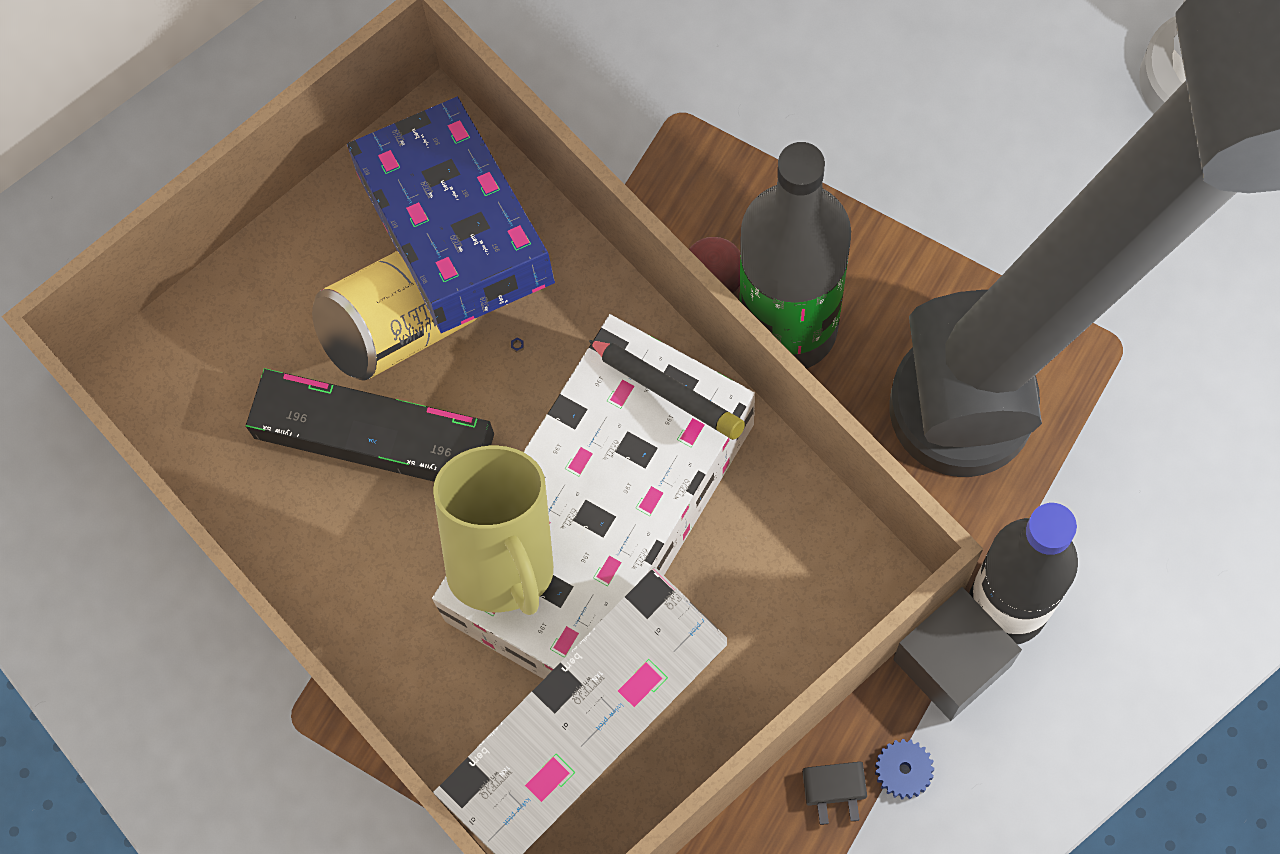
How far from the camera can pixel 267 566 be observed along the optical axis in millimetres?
1630

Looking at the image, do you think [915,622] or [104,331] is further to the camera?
[104,331]

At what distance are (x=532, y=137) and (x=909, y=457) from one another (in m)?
0.376

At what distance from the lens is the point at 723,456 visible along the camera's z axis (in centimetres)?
158.9

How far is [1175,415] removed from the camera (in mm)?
1642

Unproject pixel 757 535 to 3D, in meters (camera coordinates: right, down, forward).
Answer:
(0.088, 0.081, 1.623)

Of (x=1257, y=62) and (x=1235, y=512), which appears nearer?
(x=1257, y=62)

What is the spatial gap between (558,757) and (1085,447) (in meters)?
0.480

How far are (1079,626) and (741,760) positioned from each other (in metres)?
0.301

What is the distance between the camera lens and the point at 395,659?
5.266 ft

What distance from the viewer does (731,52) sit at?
1.747 metres

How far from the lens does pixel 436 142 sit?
163.3 cm

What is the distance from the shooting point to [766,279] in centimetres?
149.5

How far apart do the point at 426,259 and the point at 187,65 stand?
1.085 feet

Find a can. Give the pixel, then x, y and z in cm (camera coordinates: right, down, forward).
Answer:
(374, 319), at (-19.3, -7.8, 157.6)

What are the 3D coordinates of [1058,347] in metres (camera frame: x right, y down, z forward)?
(0.276, -0.052, 1.433)

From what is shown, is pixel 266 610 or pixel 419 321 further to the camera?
pixel 419 321

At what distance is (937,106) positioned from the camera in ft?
5.663

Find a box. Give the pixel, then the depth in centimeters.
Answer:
(451,214), 159.5 centimeters
